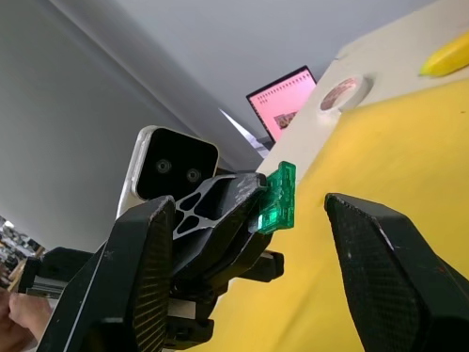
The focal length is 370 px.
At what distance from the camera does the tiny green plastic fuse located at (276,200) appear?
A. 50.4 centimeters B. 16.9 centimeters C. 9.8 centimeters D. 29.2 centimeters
C. 9.8 centimeters

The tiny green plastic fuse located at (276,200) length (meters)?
0.017 meters

